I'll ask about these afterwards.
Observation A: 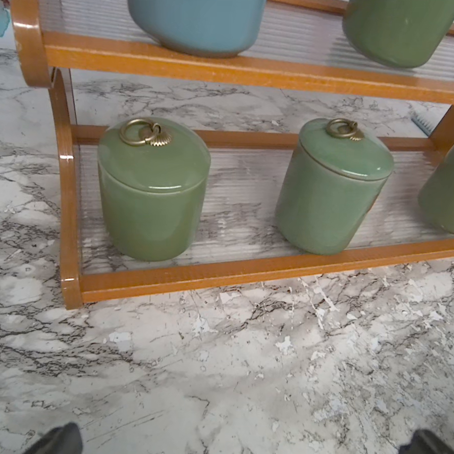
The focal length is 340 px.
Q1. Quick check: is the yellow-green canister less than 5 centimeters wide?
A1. No.

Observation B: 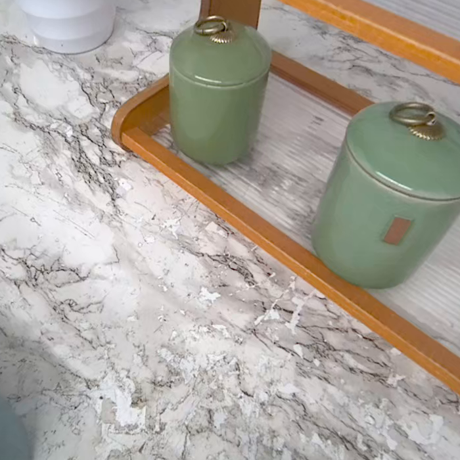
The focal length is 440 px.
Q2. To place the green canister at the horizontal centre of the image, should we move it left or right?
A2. left

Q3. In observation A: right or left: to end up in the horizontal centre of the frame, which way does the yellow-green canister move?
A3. left

